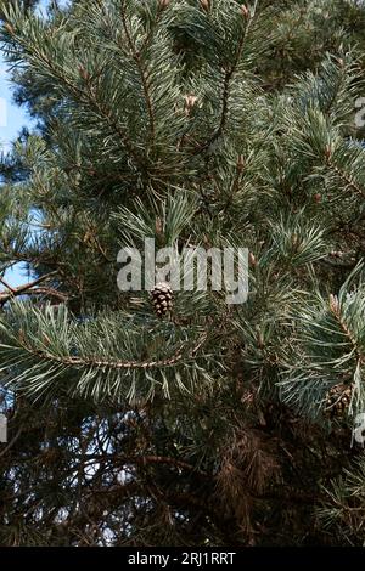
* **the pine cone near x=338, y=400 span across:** 0.1 ft
